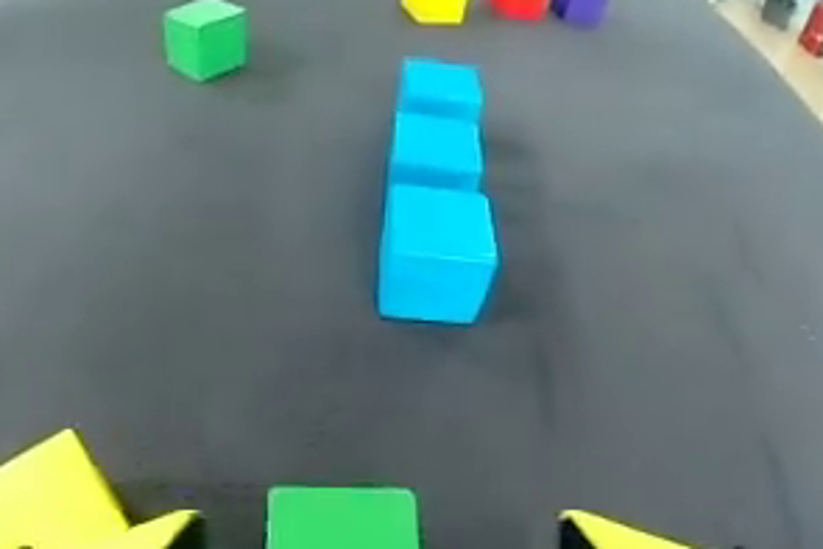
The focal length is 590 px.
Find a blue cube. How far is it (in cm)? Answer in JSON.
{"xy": [436, 249], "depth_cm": 16.3}
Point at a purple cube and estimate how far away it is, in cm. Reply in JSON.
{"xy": [581, 4], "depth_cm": 36.8}
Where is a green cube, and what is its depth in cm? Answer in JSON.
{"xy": [344, 547], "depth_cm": 10.1}
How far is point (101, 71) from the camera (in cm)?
25.5
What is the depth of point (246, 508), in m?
0.135
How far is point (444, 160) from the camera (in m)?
0.189
